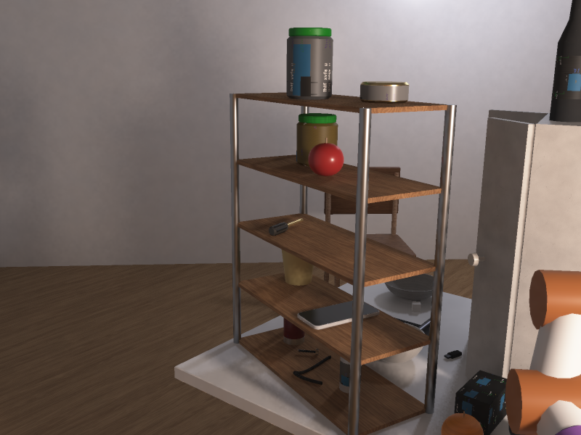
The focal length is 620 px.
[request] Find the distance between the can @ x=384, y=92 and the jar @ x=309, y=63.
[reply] 15.9 cm
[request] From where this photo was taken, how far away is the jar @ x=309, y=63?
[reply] 112.3 cm
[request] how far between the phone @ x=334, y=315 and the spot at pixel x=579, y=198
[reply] 49.7 cm
